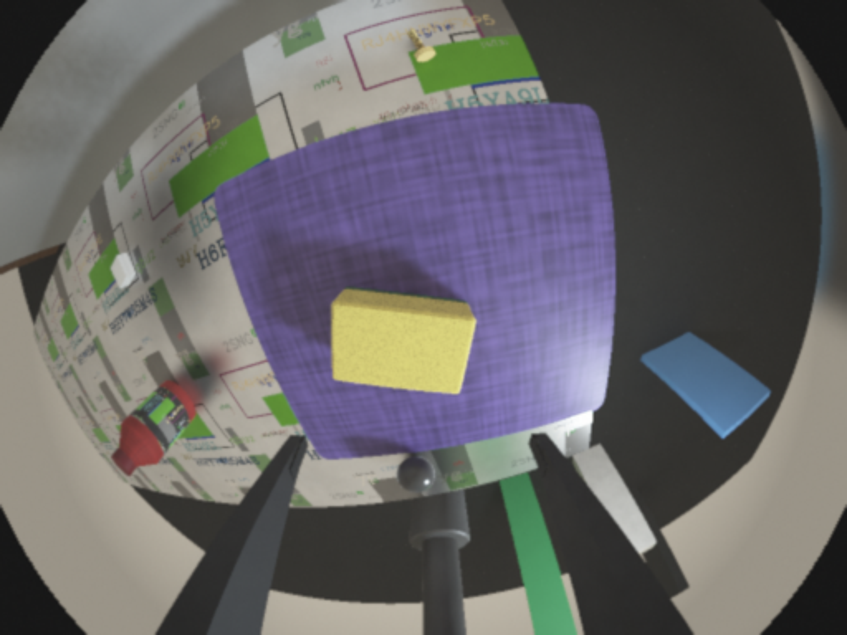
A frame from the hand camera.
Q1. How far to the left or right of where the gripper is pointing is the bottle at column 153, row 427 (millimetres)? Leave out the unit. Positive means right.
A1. -283

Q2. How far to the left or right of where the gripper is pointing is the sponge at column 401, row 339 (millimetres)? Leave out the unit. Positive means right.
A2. -10

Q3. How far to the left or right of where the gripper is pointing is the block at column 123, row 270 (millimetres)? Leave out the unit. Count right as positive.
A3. -316

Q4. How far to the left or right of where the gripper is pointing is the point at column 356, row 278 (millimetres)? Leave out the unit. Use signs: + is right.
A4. -45

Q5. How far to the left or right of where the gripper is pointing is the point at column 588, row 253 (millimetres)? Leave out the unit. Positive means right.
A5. +138

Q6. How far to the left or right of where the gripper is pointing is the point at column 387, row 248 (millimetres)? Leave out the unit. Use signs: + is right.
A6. -21

